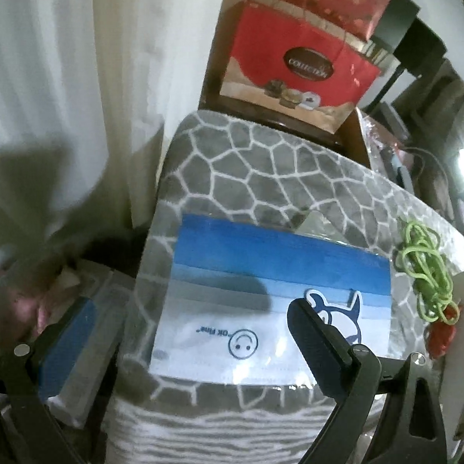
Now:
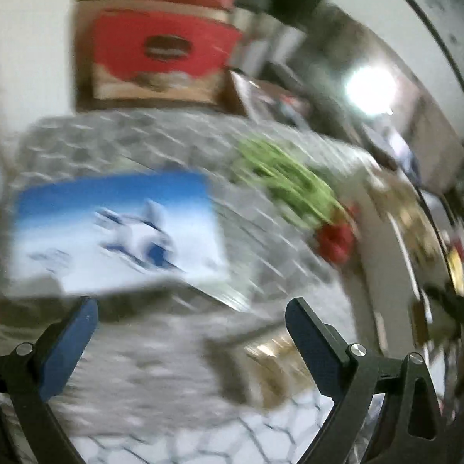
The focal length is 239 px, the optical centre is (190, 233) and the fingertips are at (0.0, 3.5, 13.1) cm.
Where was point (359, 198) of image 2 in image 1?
out of view
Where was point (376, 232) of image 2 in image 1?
out of view
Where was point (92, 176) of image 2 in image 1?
[282, 226]
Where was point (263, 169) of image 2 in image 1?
[416, 257]
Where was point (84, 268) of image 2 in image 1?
[274, 356]
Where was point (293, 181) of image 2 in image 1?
[432, 273]
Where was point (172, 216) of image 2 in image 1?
[365, 309]
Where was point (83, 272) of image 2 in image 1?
[271, 361]
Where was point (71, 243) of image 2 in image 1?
[260, 321]
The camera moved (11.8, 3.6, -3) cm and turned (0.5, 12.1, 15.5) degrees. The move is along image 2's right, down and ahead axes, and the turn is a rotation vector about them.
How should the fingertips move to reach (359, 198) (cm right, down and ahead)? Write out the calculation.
Match in image 1: out of view, so can't triangulate
Depth: about 23.0 cm
Right of the camera: about 20.0 cm
Down from the camera: about -4.2 cm
From the fingertips = (right, down, depth) - fingertips = (20.0, -4.2, 23.0) - (0.0, 3.5, 13.1) = (20.0, -7.7, 9.9) cm
Would the fingertips close on that exact spot? no
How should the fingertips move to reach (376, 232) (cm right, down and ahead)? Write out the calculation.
Match in image 1: out of view, so can't triangulate
Depth: about 20.5 cm
Right of the camera: about 20.5 cm
Down from the camera: about -0.1 cm
From the fingertips = (right, down, depth) - fingertips = (20.5, -0.1, 20.5) - (0.0, 3.5, 13.1) = (20.5, -3.6, 7.4) cm
Would the fingertips close on that exact spot? no
